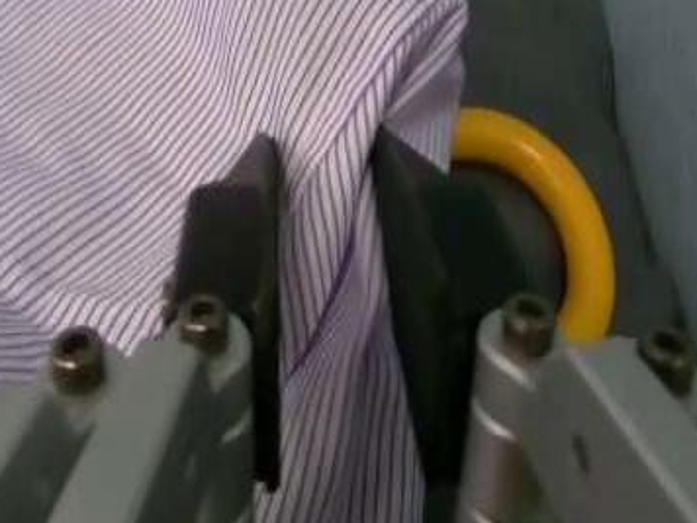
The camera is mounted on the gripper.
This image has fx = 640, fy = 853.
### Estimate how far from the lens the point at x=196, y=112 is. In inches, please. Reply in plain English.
The z-distance from the camera to the point at x=196, y=112 is 6.7 inches.

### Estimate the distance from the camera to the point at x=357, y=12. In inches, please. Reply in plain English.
Along the camera's viewing axis, the point at x=357, y=12 is 5.7 inches out.

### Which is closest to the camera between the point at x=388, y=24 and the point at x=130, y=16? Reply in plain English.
Between the point at x=388, y=24 and the point at x=130, y=16, the one more in the foreground is the point at x=388, y=24.

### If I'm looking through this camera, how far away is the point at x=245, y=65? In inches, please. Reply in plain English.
The camera depth at the point at x=245, y=65 is 6.2 inches.

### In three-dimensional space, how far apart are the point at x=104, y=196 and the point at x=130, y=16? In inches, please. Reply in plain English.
Measured in 3D, the distance from the point at x=104, y=196 to the point at x=130, y=16 is 1.8 inches.

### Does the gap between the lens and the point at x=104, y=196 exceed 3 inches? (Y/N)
Y

